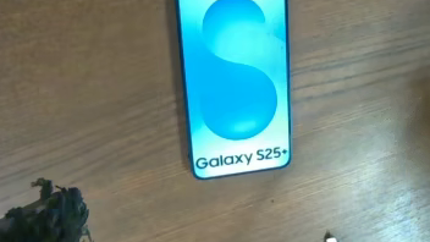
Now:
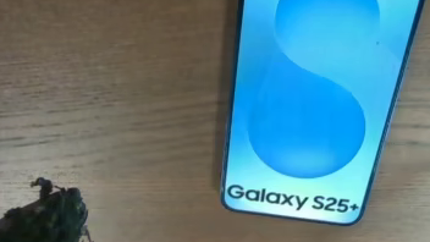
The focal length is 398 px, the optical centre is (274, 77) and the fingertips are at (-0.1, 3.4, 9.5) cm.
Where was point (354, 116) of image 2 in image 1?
[267, 86]
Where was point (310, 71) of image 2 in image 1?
[234, 62]
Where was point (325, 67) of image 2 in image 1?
[242, 58]
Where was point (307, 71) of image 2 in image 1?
[232, 63]
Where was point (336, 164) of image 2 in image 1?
[265, 122]
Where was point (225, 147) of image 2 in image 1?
[187, 132]
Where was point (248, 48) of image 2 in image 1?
[190, 56]
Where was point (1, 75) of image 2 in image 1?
[9, 119]
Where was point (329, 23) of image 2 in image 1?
[237, 29]
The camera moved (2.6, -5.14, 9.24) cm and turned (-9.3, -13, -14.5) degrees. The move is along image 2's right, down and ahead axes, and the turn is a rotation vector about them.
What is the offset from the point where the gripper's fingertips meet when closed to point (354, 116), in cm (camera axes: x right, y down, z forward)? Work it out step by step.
In image 1: (267, 86)
Lens distortion: small
Corrected for the turn = (267, 86) rotated by (9.3, 13, 14.5) degrees = (364, 31)
Parallax in y = 31 - 116 = -85 px
Pixels from centre = 31 - 77 = -46 px
Depth = (focal length * move down - pixels from centre * move ahead) / parallax = (398 * (-5.14) - (-46) * 9.24) / (-85) = (-2045.72 - (-425.04)) / (-85) = -1620.68 / (-85) = 19.1 cm
Right of the camera = (x - centre x) * depth / focal length = (354 - 274) * 19.1 / 398 = 3.8 cm
Down from the camera = (y - centre y) * depth / focal length = (116 - 77) * 19.1 / 398 = 1.9 cm
From the fingertips = (right, down, depth) - fingertips = (3.8, 1.9, 19.1) - (-0.1, 3.4, 9.5) = (3.9, -1.5, 9.6) cm
If I closed now, would that point be between the fingertips? no
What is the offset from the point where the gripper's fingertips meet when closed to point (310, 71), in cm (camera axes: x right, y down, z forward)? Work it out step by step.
In image 1: (234, 62)
Lens distortion: small
Corrected for the turn = (234, 62) rotated by (9.3, 13, 14.5) degrees = (338, -2)
Parallax in y = -2 - 71 = -73 px
Pixels from centre = -2 - 77 = -79 px
Depth = (focal length * move down - pixels from centre * move ahead) / parallax = (398 * (-5.14) - (-79) * 9.24) / (-73) = (-2045.72 - (-729.96)) / (-73) = -1315.76 / (-73) = 18.0 cm
Right of the camera = (x - centre x) * depth / focal length = (310 - 274) * 18.0 / 398 = 1.6 cm
Down from the camera = (y - centre y) * depth / focal length = (71 - 77) * 18.0 / 398 = -0.3 cm
From the fingertips = (right, down, depth) - fingertips = (1.6, -0.3, 18.0) - (-0.1, 3.4, 9.5) = (1.7, -3.7, 8.5) cm
If I closed now, would that point be between the fingertips? no
